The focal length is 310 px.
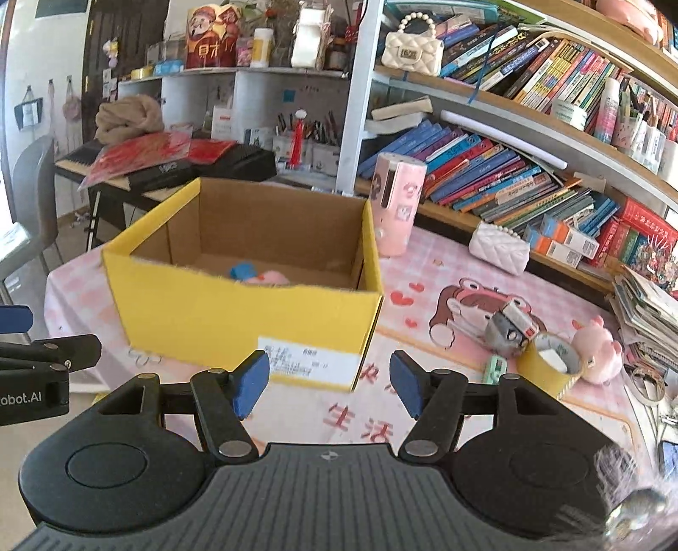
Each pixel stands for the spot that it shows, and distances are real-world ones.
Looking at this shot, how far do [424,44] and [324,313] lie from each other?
1.926ft

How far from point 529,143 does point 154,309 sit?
0.840 metres

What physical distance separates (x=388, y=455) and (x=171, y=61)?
4.293 feet

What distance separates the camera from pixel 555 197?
552 millimetres

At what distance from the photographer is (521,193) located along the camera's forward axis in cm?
59.9

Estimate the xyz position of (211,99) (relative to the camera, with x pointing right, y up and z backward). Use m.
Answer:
(-0.478, 0.752, -1.087)

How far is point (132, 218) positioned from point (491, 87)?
4.908ft

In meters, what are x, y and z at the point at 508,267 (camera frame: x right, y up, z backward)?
(0.346, 0.027, -0.533)

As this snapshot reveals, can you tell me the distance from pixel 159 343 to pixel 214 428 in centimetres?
25.2

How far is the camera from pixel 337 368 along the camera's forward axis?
0.268 metres

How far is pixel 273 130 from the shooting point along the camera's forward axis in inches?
36.97

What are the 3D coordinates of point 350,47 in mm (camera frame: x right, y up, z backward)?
(58, 587, -633)

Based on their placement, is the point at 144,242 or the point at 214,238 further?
the point at 214,238

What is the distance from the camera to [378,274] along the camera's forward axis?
0.245m

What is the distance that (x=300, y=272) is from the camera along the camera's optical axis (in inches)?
17.45

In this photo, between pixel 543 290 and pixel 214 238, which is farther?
pixel 543 290

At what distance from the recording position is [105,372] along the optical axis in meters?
0.250

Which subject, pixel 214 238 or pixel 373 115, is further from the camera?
pixel 373 115

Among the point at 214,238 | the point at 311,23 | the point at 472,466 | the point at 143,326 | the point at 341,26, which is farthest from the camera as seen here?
the point at 341,26

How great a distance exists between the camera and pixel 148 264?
0.219 meters

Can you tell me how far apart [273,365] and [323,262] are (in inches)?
8.15

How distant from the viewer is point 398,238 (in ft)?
1.652

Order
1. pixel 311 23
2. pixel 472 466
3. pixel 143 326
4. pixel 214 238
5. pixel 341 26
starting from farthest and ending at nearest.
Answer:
pixel 341 26 → pixel 311 23 → pixel 214 238 → pixel 143 326 → pixel 472 466
